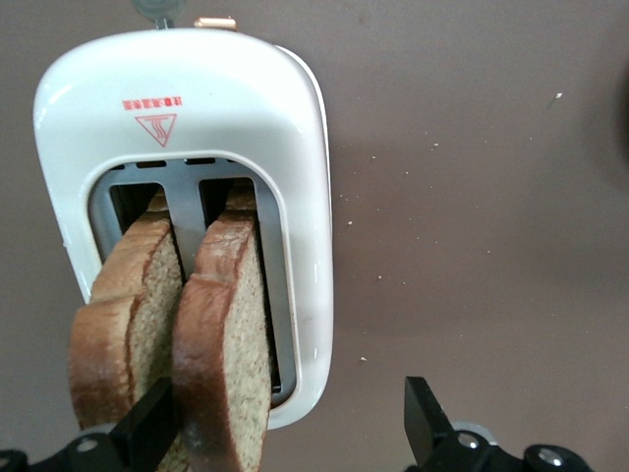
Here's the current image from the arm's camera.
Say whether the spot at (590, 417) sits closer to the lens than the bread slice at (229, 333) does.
No
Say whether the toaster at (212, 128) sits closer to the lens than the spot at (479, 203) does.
Yes
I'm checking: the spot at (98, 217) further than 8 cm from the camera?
Yes
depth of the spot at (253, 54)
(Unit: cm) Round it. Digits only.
15
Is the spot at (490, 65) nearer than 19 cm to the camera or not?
No
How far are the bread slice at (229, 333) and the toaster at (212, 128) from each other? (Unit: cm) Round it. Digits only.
8
